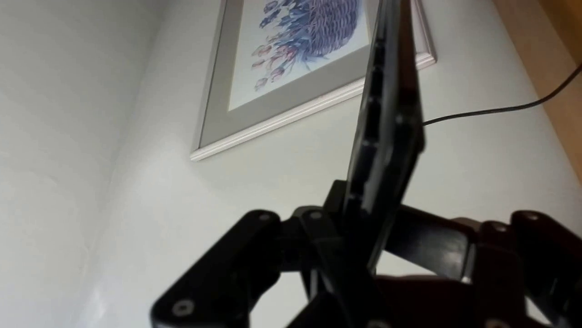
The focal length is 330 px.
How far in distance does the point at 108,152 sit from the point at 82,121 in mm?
150

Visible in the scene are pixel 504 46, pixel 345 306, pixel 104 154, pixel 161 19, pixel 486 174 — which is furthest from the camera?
pixel 161 19

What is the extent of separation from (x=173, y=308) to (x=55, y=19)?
1654 millimetres

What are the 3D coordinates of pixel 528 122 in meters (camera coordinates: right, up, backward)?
(0.338, 0.061, -0.482)

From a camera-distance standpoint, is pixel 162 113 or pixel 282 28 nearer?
pixel 282 28

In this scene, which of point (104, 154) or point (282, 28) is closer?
point (282, 28)

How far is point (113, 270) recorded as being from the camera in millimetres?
1002

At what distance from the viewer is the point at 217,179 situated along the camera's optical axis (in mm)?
866

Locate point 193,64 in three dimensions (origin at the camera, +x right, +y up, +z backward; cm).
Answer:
(-37.4, 37.2, -123.8)

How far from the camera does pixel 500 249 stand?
0.103 metres

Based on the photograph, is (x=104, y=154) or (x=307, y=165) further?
(x=104, y=154)

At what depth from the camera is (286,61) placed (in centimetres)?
87.8

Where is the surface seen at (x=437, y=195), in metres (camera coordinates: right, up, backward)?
(0.222, -0.047, -0.515)

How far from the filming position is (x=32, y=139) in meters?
1.166

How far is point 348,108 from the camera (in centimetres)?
69.3

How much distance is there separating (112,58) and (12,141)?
531 millimetres

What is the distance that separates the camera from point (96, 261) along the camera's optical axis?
1093 millimetres

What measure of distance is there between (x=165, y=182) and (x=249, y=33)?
1.762ft

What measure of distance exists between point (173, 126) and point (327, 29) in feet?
2.018

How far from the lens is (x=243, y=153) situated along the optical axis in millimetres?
844

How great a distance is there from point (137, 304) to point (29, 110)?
82.7 centimetres

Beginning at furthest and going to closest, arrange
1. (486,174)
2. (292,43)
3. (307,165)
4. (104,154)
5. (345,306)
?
(104,154) → (292,43) → (307,165) → (486,174) → (345,306)

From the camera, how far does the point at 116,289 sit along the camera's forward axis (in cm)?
95.1
